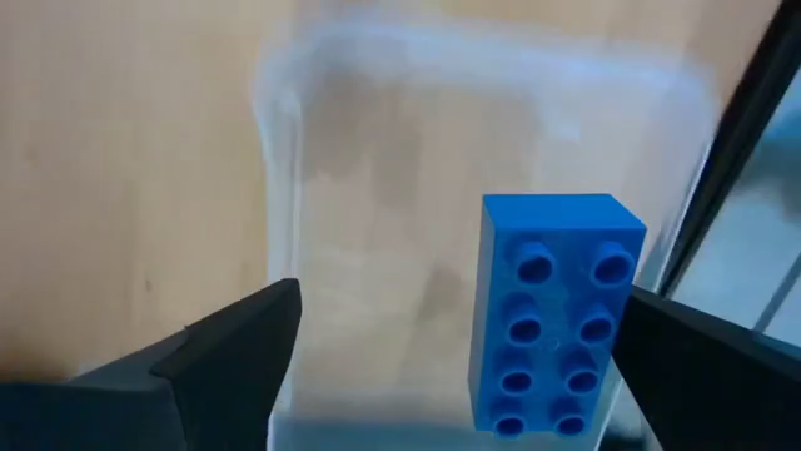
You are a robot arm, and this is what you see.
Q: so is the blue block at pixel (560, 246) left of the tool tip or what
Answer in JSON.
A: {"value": false}
